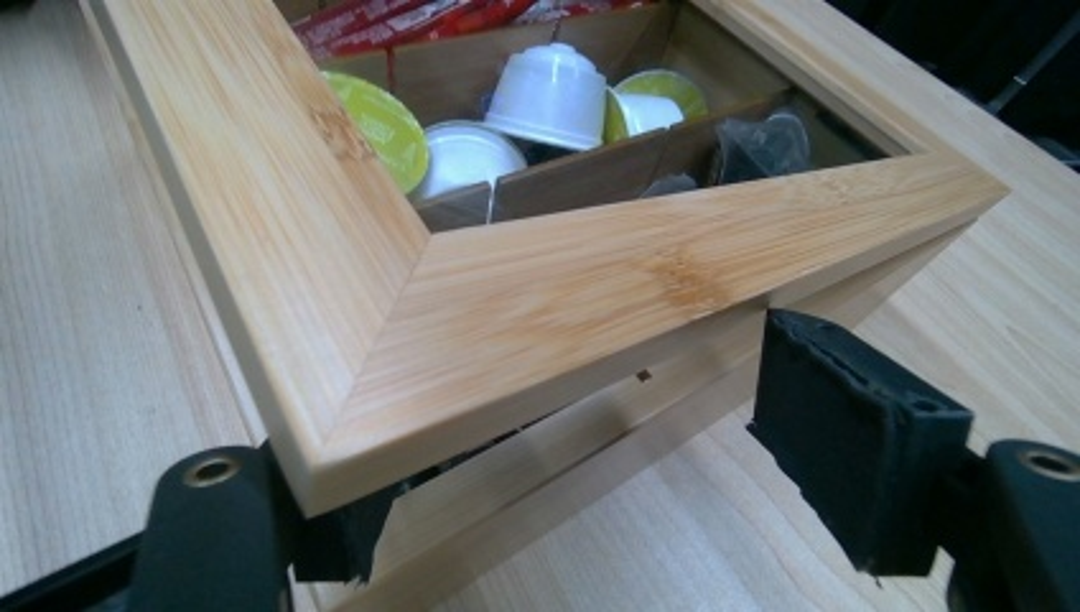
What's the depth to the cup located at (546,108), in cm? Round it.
Roughly 19 cm.

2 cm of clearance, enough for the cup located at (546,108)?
No.

